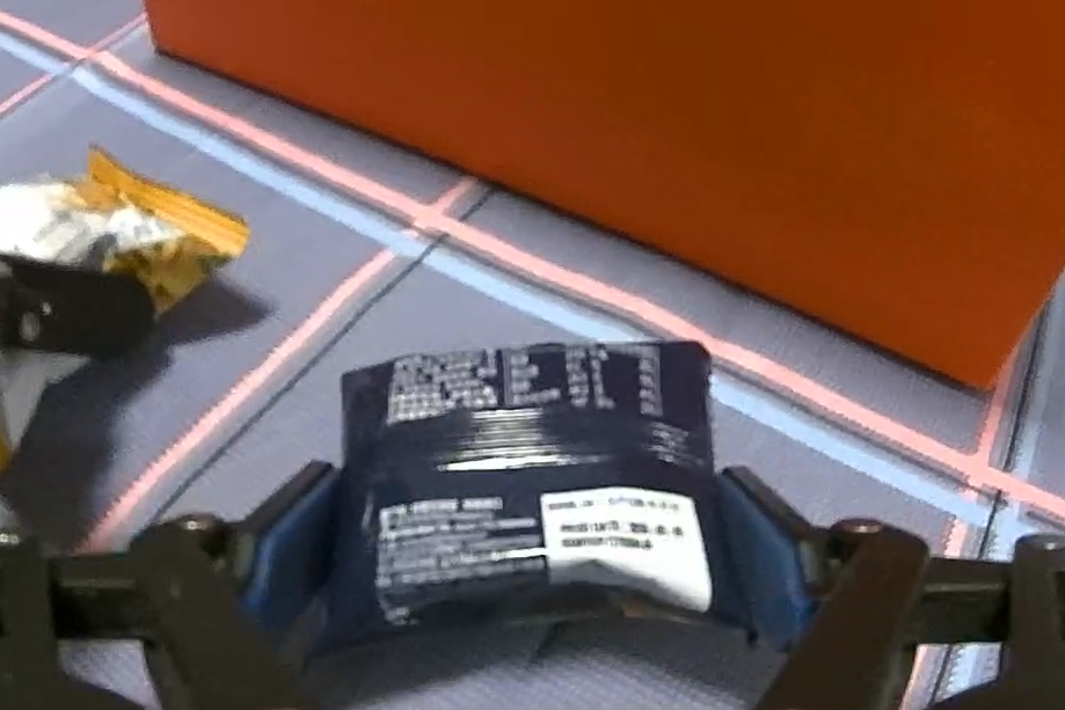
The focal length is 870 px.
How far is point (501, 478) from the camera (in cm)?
11.9
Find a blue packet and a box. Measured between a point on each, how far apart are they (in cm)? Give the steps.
Blue packet: at (537, 477), depth ~ 11.9 cm
Box: at (691, 86), depth ~ 17.8 cm
Difference across the image ~ 7.5 cm
Depth difference = 17.8 - 11.9 = 5.9 cm
Straight-line distance = sqrt(difference across the image**2 + depth difference**2) = sqrt(7.5**2 + 5.9**2) = 9.5 cm
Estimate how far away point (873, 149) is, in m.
0.164
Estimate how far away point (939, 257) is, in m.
0.172
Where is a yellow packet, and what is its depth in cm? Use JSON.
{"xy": [106, 221], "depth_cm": 17.0}
